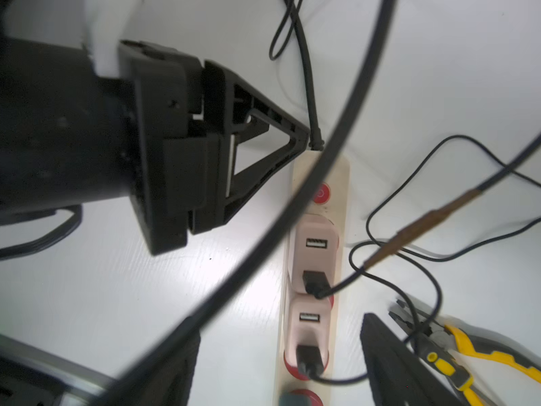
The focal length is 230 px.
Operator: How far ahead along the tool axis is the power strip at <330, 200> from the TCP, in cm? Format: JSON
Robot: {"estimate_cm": 10.6}
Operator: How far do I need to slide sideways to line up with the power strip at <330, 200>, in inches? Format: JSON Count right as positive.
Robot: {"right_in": 1.6}
